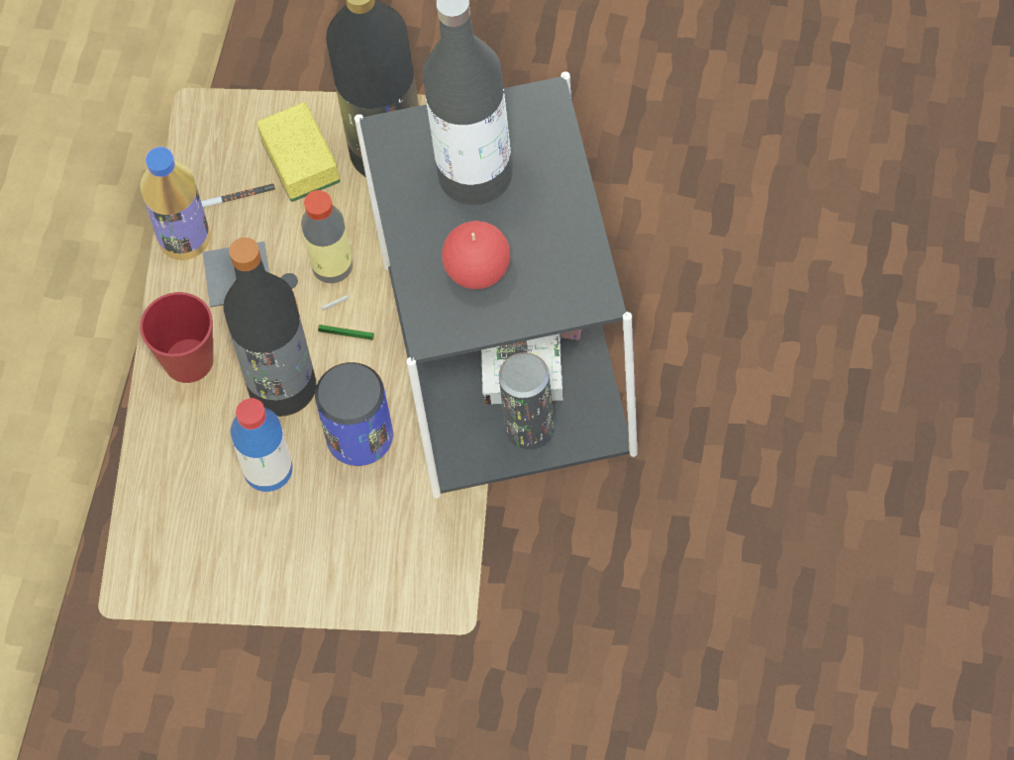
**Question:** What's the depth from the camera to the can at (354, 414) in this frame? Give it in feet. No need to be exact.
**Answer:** approximately 10 feet

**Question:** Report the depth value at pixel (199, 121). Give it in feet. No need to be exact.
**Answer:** approximately 11 feet

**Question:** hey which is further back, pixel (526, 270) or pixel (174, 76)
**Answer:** pixel (174, 76)

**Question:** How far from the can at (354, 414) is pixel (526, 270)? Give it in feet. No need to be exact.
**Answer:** approximately 1 foot

